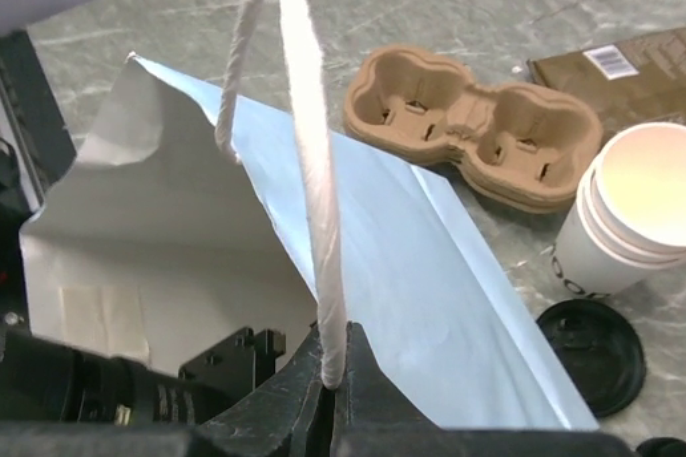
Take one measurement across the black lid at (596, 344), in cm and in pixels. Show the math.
Real size ≈ 8.7 cm
Edges: (569, 300), (630, 400)
Apparent size = √((630 − 569)² + (400 − 300)²) = 117 px
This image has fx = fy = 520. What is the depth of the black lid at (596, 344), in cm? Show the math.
Distance = focal length × real size ÷ apparent size = 520 × 8.7 ÷ 117 = 38.7 cm
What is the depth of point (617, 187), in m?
0.324
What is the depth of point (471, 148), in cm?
42.7
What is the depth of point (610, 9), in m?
0.561
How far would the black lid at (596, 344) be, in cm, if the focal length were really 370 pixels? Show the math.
Distance = focal length × real size ÷ apparent size = 370 × 8.7 ÷ 117 = 27.5 cm
